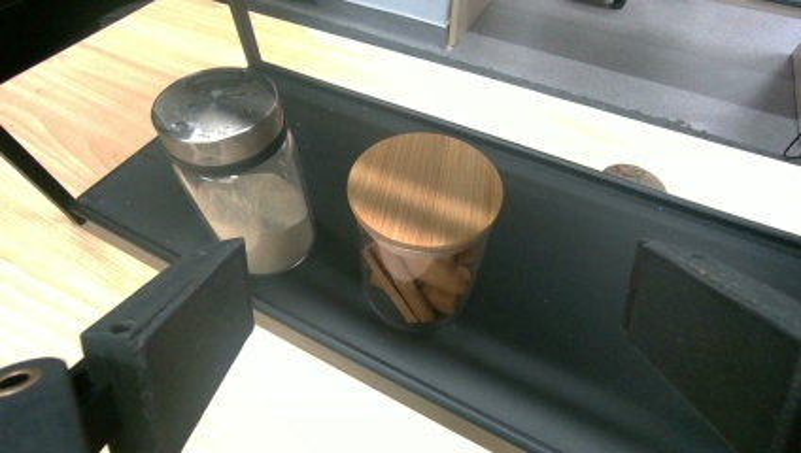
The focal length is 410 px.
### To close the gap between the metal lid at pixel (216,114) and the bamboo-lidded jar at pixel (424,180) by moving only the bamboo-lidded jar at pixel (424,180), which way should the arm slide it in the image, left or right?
left

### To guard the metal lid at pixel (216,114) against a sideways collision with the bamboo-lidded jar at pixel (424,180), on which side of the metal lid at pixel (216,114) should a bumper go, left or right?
right

